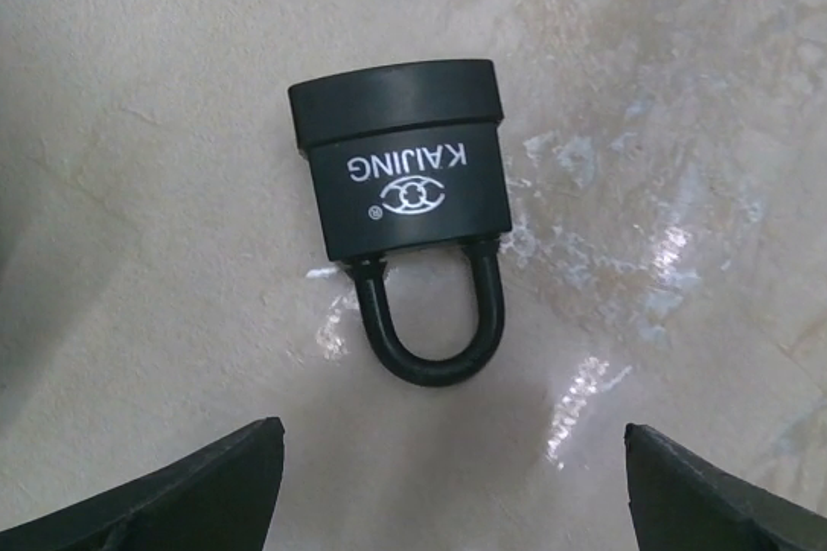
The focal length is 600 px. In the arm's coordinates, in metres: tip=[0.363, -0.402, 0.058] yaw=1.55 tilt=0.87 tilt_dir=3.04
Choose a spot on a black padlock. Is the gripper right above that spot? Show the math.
Black padlock: at (399, 139)
Spot straight below the gripper: (445, 419)
Offset right in the picture ~ -0.014 m
Offset up in the picture ~ 0.077 m
Picture right, in the arm's axes = (cos(yaw), sin(yaw)) = (cos(1.55), sin(1.55)) = (0.021, 1.000)
Picture up, in the arm's axes = (-sin(yaw), cos(yaw)) = (-1.000, 0.021)
Move = offset right * picture right + offset up * picture up = -0.014 * (0.021, 1.000) + 0.077 * (-1.000, 0.021) = (-0.077, -0.012) m
New position = tip + move = (0.363, -0.402) + (-0.077, -0.012) = (0.286, -0.414) m
Length of the move = sqrt((-0.077)**2 + (-0.012)**2) = 0.078 m
Lined up (within 0.02 m)? 0.078 >= 0.02, so no
